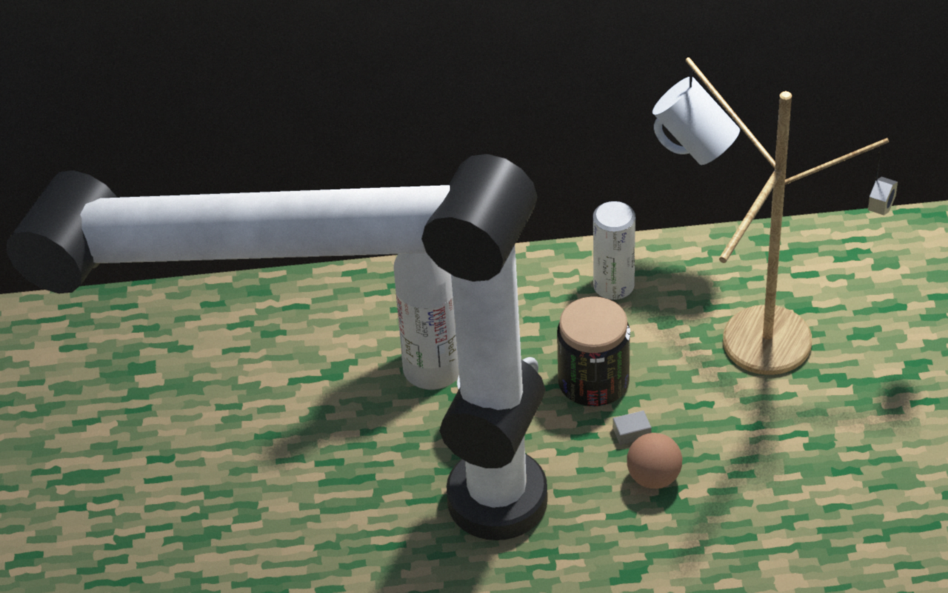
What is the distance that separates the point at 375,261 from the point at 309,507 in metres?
0.41

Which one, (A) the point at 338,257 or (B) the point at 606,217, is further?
(A) the point at 338,257

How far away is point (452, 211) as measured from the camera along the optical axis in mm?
2483

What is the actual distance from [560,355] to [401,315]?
0.658 ft

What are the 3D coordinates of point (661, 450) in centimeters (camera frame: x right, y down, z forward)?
(22.2, 18.2, 285.1)

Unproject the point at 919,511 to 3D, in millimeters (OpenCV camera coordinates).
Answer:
(529, 256, 2855)

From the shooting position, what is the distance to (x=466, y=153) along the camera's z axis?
3529 mm

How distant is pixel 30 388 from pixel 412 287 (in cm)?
52.9

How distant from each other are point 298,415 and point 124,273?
0.74 m

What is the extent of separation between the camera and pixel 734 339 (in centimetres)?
303.3

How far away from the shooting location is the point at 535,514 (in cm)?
284.4

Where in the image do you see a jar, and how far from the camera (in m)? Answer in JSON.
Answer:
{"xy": [593, 351], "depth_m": 2.908}

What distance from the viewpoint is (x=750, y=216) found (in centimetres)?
275.8

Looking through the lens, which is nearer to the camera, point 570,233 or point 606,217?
point 606,217

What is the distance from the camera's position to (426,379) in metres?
3.00

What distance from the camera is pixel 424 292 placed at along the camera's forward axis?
2884 mm

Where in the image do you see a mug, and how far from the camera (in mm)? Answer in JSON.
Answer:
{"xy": [694, 122], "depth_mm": 2929}

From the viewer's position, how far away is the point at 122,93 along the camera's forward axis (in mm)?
3380
